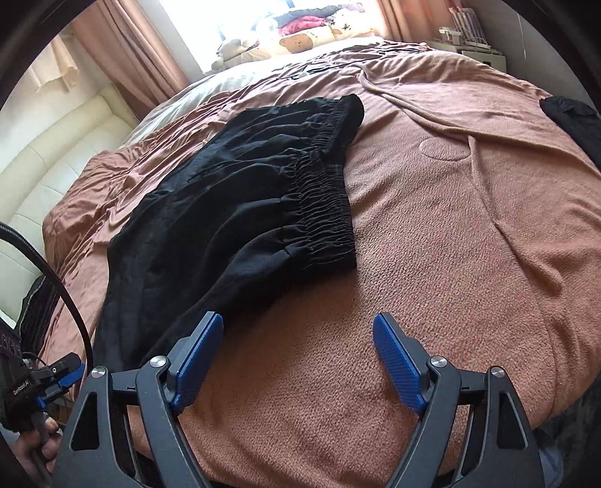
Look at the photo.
How much distance separates the camera from the point at column 105, row 166? No need to be exact.
=> About 76 centimeters.
Which would the camera see as farther away: the point at column 465, row 324 or the point at column 224, row 312?
=> The point at column 224, row 312.
Depth check: is the brown fleece blanket at column 450, row 233 in front of the point at column 207, row 345 from the camera's point of view?
=> Nope.
Any gathered elastic waistband in view?
=> Yep.
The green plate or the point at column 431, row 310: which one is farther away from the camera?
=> No green plate visible.
